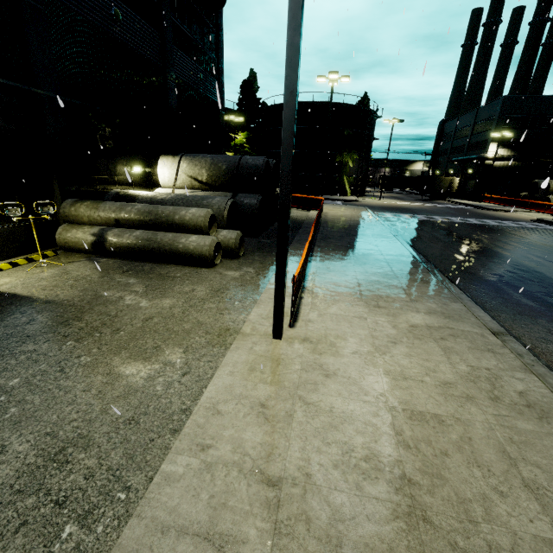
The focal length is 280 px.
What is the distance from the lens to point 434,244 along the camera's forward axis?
576 inches

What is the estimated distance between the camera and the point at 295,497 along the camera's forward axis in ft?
8.66

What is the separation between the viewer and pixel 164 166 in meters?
14.2

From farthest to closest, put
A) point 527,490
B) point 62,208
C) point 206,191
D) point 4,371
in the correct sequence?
point 206,191
point 62,208
point 4,371
point 527,490

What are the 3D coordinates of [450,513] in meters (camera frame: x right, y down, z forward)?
(1.62, 2.21, 2.57)

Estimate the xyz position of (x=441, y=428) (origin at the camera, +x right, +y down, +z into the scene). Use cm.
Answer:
(206, 190, 346)

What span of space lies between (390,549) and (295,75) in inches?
203

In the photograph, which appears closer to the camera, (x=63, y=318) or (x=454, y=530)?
(x=454, y=530)

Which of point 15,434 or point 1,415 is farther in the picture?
point 1,415

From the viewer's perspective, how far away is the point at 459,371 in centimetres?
449

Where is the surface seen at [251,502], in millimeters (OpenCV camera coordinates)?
(-230, 2110, 2582)

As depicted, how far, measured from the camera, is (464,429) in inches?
136

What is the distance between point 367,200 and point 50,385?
128 feet

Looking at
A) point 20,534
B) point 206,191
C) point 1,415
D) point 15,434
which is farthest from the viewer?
point 206,191

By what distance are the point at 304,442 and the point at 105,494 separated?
6.77 ft

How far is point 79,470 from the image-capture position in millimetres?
2916

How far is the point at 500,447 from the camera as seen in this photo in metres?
3.25

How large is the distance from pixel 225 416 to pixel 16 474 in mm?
2142

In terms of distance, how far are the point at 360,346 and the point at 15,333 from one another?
6.37 metres

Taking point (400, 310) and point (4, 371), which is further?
point (400, 310)

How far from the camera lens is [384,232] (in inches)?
621

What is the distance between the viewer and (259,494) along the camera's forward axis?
104 inches

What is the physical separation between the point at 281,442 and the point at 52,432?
108 inches
